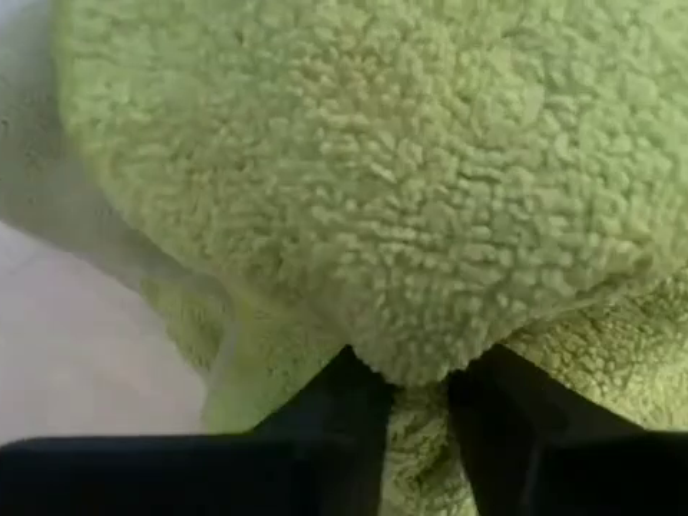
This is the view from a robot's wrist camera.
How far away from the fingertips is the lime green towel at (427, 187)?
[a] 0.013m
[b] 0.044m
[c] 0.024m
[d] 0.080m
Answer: [b]
